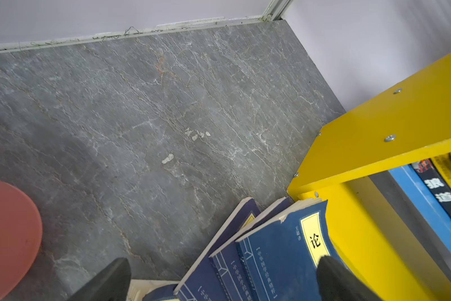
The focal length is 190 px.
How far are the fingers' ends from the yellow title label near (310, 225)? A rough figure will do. The Euclidean distance from the gripper fingertips to the yellow title label near (310, 225) is 19 centimetres.
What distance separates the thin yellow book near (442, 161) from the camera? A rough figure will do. The z-distance from the camera to the thin yellow book near (442, 161) is 18 centimetres.
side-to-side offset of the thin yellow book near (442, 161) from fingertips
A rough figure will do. The side offset from the fingertips to the thin yellow book near (442, 161) works out to 21 centimetres right.
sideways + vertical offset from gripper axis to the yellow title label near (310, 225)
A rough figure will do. To line the gripper up with the yellow title label near (310, 225) in its own frame, it should move 12 centimetres right and 9 centimetres down.
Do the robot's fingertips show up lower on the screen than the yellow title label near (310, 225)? Yes.
